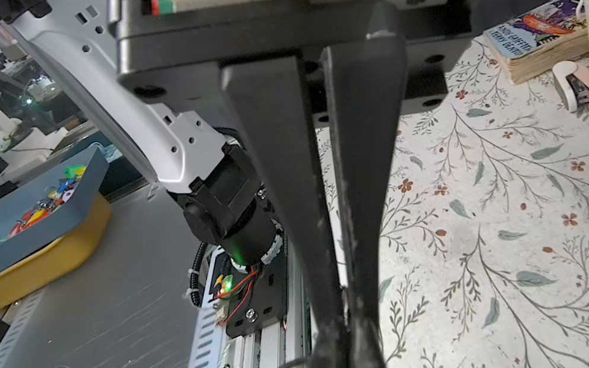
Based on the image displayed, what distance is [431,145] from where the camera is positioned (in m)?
0.497

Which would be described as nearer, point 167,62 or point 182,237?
point 167,62

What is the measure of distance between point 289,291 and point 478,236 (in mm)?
211

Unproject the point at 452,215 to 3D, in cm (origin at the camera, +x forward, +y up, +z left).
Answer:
(41.7, -3.0, -16.8)

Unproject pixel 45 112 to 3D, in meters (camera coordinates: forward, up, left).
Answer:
(1.241, 0.205, 0.704)

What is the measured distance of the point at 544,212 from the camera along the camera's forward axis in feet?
1.190

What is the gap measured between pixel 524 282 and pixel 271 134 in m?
0.326

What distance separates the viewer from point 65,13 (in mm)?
327

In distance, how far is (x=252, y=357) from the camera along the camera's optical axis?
1.454 ft

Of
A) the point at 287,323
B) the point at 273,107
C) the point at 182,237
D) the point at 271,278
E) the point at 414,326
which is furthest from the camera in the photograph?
the point at 182,237

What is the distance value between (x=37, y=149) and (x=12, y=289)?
0.595 metres

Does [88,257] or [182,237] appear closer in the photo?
[182,237]

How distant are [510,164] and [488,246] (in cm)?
10.0

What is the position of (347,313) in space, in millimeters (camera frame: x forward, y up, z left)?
(102, -28, -14)

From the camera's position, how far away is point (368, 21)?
93mm

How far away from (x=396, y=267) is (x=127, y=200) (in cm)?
59.2

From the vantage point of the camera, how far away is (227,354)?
463 millimetres

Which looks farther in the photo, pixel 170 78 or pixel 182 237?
pixel 182 237

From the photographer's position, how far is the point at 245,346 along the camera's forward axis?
0.458 m

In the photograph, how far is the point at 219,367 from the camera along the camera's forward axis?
1.500 feet

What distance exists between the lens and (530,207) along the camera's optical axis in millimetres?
372

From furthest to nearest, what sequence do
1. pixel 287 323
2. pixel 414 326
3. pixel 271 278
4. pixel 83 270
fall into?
pixel 83 270
pixel 271 278
pixel 287 323
pixel 414 326

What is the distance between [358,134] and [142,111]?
1.072ft
